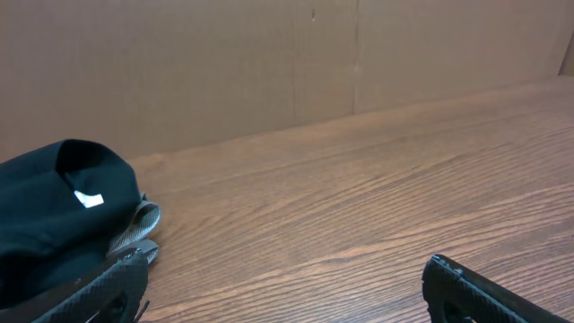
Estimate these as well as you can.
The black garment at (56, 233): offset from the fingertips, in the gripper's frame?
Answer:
You'd move 17.7 centimeters to the left, 7.4 centimeters down and 10.3 centimeters forward.
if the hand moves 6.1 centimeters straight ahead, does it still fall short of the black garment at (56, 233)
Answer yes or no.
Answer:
yes
